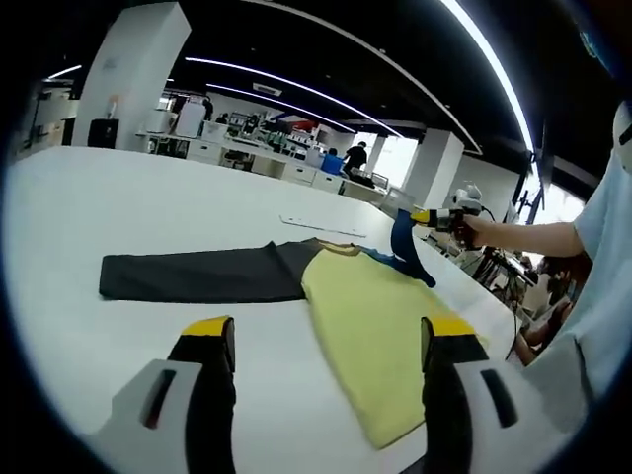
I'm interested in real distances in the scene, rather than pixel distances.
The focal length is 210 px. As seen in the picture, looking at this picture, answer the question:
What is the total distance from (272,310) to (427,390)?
0.750ft

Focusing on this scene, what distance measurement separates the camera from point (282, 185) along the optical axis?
3.235ft

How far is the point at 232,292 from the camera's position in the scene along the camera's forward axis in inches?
9.92

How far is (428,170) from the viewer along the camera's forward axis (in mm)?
4103

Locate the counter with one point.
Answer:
[119,208]

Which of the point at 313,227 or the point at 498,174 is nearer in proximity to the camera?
the point at 313,227

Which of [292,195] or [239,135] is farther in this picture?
[239,135]

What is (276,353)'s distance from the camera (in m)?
0.196

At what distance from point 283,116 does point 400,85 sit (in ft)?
13.705

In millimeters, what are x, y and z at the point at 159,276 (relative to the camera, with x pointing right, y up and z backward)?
(-226, -63, -209)

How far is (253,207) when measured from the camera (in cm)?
56.8

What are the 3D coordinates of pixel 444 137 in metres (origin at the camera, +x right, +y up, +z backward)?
(2.639, 2.067, -3.758)

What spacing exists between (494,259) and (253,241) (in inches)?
40.98

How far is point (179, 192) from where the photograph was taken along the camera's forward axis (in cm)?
47.3

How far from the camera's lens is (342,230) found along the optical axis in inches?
26.21

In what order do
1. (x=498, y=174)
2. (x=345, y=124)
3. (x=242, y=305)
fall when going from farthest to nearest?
(x=345, y=124)
(x=498, y=174)
(x=242, y=305)

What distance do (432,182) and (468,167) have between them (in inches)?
61.19

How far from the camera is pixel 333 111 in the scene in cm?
572.1
